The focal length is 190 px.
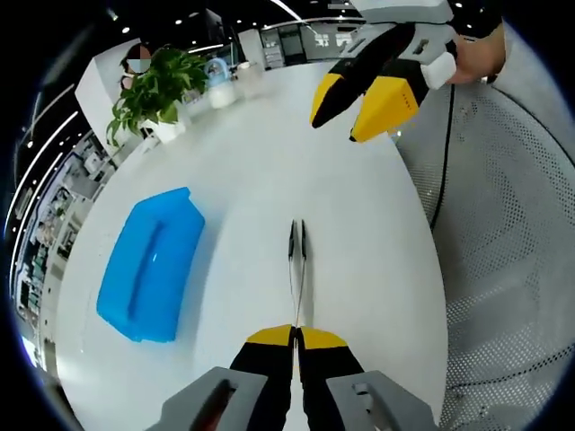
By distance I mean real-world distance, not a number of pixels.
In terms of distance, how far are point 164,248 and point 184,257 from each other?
65mm

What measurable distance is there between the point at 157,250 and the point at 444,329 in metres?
0.334

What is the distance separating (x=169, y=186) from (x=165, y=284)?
0.244 m

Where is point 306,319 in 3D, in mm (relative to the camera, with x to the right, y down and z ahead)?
(7, 69, 140)

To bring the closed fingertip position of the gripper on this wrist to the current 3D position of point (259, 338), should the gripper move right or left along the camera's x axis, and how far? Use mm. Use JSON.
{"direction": "left", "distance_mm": 24}

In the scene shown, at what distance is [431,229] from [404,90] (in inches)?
5.89

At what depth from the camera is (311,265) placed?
0.165m

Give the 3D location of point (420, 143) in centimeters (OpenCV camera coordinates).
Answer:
(17.1, -12.4, 20.3)

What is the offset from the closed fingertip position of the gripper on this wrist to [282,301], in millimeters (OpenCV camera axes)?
(-16, -1, 36)

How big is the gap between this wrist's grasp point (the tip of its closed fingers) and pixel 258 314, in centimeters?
5.1

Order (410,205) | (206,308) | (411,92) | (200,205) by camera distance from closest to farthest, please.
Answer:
(411,92)
(206,308)
(410,205)
(200,205)

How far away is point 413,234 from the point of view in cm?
16.0

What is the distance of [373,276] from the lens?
14.9 centimetres

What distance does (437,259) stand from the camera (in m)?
0.140

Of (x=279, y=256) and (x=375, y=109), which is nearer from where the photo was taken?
(x=375, y=109)

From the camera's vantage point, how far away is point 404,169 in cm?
21.0

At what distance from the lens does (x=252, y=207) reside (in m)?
0.217

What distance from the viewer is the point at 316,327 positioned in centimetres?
13.5

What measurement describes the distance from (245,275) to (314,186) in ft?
0.413

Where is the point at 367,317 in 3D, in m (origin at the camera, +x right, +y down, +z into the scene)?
(0.055, 0.067, 0.131)

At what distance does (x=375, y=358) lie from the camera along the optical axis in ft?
0.365

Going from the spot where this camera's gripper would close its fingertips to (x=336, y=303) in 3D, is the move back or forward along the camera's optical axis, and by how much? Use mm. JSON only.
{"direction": "forward", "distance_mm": 27}

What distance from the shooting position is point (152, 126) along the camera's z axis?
417mm

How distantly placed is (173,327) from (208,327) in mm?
39

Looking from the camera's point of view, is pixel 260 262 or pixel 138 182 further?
pixel 138 182

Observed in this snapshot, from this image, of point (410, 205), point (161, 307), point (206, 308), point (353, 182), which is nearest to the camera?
point (161, 307)

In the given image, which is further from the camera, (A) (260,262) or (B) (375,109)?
(A) (260,262)
